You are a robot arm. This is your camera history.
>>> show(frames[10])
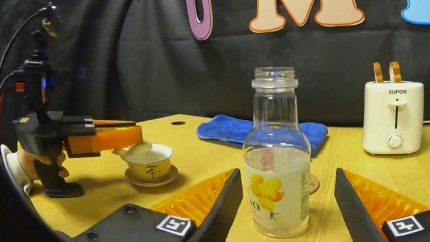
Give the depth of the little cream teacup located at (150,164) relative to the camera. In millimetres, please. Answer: 306 millimeters
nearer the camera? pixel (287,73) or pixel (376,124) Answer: Pixel (287,73)
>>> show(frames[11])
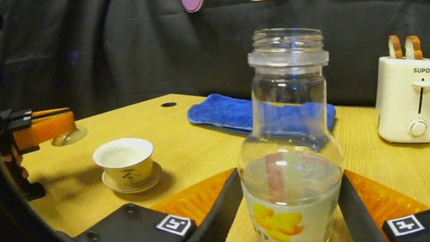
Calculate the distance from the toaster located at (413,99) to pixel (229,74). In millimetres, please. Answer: 585 millimeters
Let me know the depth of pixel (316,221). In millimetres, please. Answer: 104 millimeters
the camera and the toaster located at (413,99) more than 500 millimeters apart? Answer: No
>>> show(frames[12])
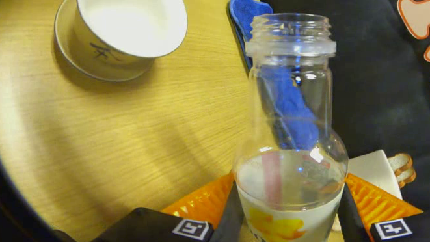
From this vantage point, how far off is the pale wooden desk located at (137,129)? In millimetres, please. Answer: 178 millimeters
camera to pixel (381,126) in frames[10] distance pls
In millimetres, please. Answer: 296 millimeters
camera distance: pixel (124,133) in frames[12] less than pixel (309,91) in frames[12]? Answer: No
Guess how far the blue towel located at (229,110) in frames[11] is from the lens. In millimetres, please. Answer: 481 millimeters
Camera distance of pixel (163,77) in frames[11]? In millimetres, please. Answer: 978 millimeters
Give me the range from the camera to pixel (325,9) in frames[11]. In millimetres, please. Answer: 410 millimeters
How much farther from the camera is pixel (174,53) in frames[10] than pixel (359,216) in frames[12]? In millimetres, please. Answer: 899 millimeters
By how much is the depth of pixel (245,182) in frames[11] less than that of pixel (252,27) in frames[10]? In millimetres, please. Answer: 532 millimeters
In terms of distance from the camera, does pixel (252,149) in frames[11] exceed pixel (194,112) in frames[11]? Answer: No
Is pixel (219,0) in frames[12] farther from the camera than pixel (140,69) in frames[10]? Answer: No
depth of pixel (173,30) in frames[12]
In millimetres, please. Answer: 154 millimeters
